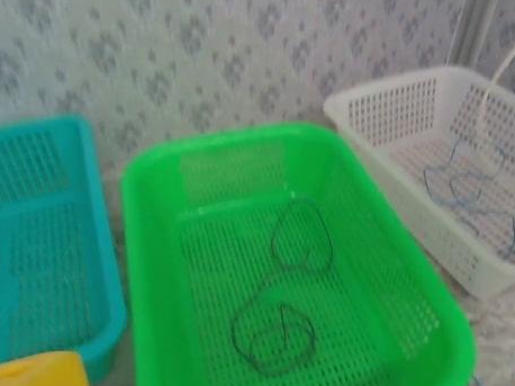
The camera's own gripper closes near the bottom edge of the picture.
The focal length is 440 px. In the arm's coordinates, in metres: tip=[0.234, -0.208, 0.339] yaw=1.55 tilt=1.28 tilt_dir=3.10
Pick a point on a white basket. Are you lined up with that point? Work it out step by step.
White basket: at (413, 205)
Spot straight below the gripper: below the image
Gap right in the image ≈ 0.138 m
Gap up in the image ≈ 0.326 m
Image right, in the arm's axes = (cos(yaw), sin(yaw)) = (cos(1.55), sin(1.55)) = (0.021, 1.000)
Image up, in the arm's axes = (-sin(yaw), cos(yaw)) = (-1.000, 0.021)
Move = gap right × image right + gap up × image up = 0.138 × (0.021, 1.000) + 0.326 × (-1.000, 0.021) = (-0.323, 0.145) m
New position = tip + move = (0.234, -0.208) + (-0.323, 0.145) = (-0.089, -0.063) m
Distance to move = √((-0.323)² + 0.145²) = 0.354 m
Lined up (within 0.02 m)? 0.354 ≥ 0.02, so no
